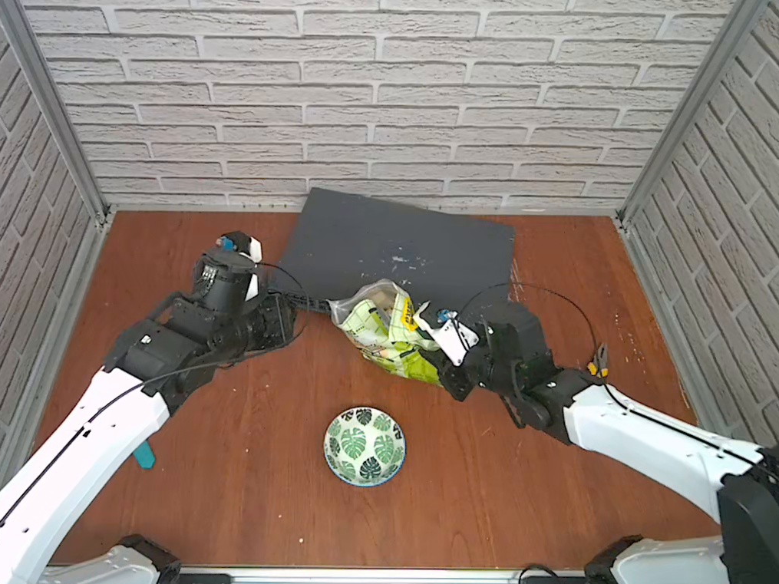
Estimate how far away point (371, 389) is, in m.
0.959
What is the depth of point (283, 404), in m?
0.950
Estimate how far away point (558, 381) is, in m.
0.654
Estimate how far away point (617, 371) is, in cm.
97.4
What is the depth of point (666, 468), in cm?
51.5
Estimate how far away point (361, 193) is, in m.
1.229
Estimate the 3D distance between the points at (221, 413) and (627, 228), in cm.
98.8
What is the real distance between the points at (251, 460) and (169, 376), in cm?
44.4
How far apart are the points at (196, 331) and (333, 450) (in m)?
0.405
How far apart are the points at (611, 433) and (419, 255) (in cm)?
58.5
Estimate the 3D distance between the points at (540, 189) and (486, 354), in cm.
61.1
